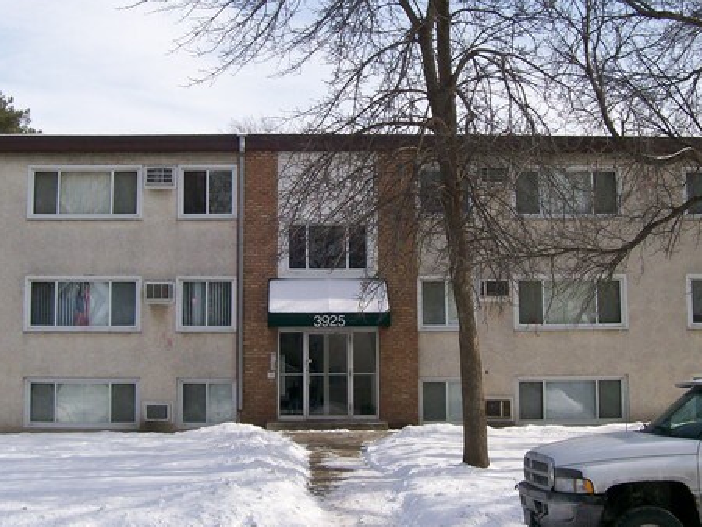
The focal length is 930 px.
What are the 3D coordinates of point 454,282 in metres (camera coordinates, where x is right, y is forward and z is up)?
(1.44, 13.05, -0.27)

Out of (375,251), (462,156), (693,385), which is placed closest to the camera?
(693,385)

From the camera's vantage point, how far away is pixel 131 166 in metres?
21.2

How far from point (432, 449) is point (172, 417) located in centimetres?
744

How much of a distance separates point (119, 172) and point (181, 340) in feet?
13.5

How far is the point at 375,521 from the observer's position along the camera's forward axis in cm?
1087

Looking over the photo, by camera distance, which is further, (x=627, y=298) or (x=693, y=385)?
(x=627, y=298)

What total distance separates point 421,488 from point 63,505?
4.36 meters

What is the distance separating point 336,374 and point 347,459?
17.5 ft

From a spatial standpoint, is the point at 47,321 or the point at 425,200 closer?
the point at 425,200

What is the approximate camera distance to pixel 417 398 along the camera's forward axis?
816 inches

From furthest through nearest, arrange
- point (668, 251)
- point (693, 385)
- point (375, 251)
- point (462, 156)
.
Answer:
point (375, 251) → point (668, 251) → point (462, 156) → point (693, 385)

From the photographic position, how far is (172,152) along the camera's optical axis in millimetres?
21166

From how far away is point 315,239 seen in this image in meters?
14.2

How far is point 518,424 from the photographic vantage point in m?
21.0

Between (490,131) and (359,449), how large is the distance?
721cm

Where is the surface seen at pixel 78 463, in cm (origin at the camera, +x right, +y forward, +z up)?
(-427, 1451, -314)

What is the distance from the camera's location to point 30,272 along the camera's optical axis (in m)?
21.0

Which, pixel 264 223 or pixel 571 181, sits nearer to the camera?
pixel 571 181

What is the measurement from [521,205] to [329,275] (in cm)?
542

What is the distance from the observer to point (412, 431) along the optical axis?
1836cm

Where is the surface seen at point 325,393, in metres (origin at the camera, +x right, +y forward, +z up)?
(-0.58, 20.99, -2.93)

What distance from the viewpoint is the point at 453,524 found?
10.0 meters
